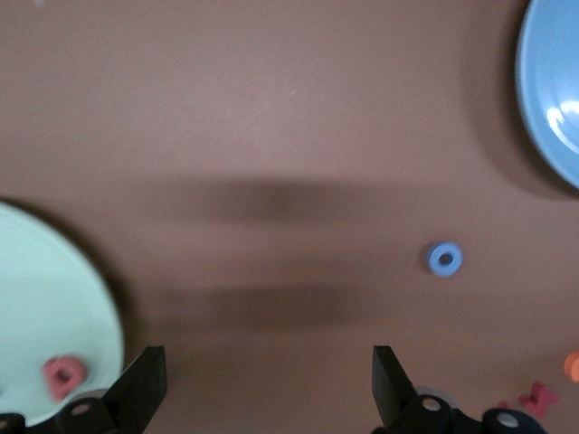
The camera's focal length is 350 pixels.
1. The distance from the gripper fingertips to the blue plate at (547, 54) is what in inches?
10.4
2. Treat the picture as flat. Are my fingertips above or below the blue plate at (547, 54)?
below
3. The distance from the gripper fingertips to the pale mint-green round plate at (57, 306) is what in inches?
7.1
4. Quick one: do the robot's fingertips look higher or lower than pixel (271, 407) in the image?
higher
